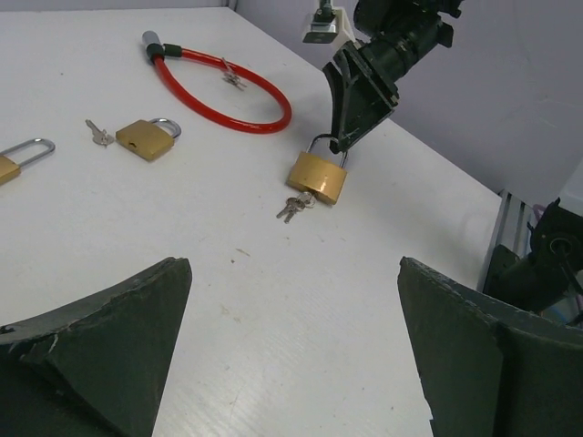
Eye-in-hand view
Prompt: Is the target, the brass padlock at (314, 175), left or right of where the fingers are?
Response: Right

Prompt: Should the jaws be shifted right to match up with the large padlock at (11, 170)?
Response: No

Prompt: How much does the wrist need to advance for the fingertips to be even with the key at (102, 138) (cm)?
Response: 22.8 cm

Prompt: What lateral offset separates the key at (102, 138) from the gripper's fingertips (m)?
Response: Left 0.207 m

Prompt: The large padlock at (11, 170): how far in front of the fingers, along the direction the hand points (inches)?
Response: 5.7 in

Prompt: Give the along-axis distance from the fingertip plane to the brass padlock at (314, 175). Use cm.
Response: 24.8 cm

